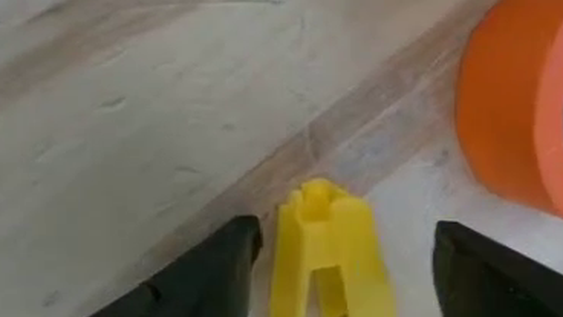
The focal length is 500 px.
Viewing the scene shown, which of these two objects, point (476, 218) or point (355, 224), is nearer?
point (355, 224)

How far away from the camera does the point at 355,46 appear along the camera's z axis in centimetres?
11.1

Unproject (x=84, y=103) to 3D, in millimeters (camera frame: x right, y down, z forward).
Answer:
(-38, -11, 95)

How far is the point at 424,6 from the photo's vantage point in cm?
11.5

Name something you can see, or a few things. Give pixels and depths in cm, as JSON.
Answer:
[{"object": "small yellow staple remover", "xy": [325, 273], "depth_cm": 10.5}]

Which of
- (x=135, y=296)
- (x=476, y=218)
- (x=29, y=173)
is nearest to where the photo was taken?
(x=135, y=296)

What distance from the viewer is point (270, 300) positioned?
0.362 feet

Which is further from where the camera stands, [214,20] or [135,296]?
[214,20]

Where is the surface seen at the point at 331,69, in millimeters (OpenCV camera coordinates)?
(11, -20, 111)

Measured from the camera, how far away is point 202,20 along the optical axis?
0.10 metres

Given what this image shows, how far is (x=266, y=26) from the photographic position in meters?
0.10

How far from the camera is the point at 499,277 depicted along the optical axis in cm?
7.5

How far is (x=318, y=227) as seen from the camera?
99 mm

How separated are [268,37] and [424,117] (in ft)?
0.15

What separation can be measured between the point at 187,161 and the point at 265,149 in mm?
17

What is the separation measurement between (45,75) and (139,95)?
17 millimetres

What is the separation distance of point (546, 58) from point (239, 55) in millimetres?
65

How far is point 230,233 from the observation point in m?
0.10
